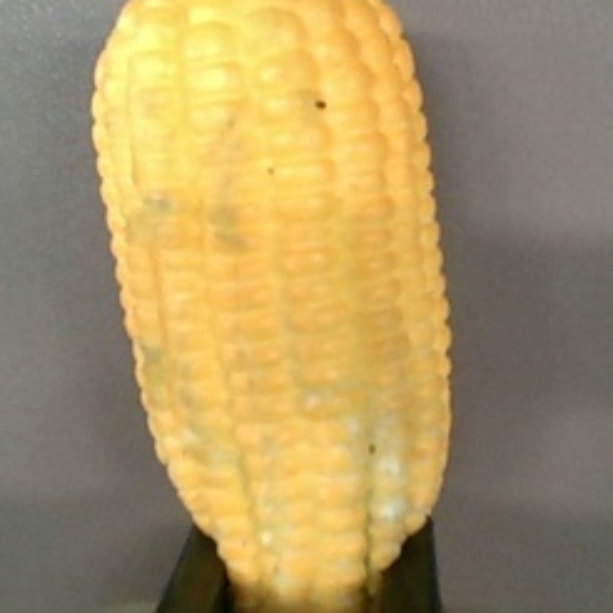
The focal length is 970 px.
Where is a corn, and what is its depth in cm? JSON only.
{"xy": [262, 150], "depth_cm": 13.0}
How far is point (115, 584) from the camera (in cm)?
17.8
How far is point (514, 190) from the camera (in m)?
0.175
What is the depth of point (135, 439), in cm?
17.5
